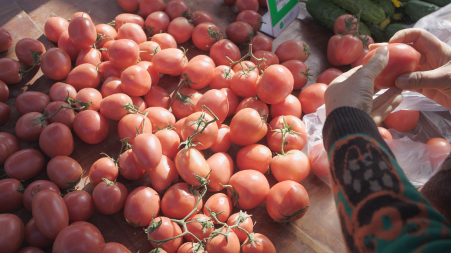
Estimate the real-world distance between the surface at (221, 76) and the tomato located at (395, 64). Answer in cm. 25.9 centimetres
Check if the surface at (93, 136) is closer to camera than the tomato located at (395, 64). no
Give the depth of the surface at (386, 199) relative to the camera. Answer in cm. 23.6 centimetres
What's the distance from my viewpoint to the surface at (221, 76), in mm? 539 millimetres
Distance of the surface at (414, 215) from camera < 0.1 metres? no
